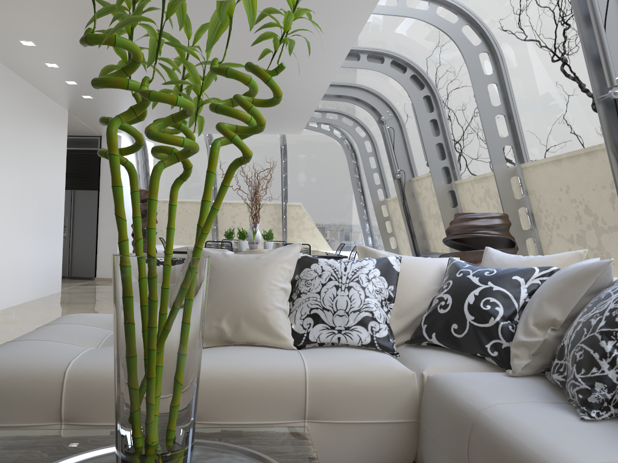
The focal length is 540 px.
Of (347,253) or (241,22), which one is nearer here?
(241,22)

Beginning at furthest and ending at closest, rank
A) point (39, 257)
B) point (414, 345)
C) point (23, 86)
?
point (39, 257) > point (23, 86) > point (414, 345)

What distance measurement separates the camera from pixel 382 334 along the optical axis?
2.44m

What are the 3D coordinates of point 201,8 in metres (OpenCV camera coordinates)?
(-0.91, -1.89, 4.53)

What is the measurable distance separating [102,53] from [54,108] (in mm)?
2751

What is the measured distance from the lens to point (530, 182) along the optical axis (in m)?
4.84

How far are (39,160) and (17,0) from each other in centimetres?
340

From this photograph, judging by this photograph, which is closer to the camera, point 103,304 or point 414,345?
point 414,345

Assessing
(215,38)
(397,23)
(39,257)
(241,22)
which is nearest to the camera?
(215,38)

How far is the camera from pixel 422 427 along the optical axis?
2126 mm

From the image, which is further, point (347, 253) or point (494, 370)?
point (347, 253)

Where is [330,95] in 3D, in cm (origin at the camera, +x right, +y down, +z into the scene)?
(32, -200, 788)

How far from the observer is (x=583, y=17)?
3404 mm

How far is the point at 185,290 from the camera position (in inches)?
42.0

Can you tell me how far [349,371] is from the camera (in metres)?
2.17

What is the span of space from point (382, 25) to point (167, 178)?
7.30 metres

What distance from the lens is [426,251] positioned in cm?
796

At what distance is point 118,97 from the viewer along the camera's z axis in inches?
300

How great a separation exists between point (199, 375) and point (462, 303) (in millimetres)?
1584

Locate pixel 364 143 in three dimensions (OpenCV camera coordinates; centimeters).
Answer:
(98, -156, 951)

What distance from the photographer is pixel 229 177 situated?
1.08 meters

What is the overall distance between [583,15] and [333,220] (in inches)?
326

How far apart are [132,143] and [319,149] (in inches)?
154
